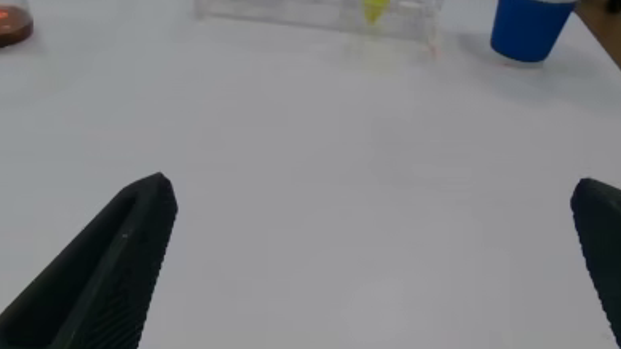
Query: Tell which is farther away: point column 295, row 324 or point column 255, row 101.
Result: Point column 255, row 101.
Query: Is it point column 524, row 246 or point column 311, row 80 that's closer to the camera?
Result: Point column 524, row 246.
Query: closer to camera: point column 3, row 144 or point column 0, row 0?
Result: Point column 3, row 144.
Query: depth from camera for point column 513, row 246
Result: About 12.2 in.
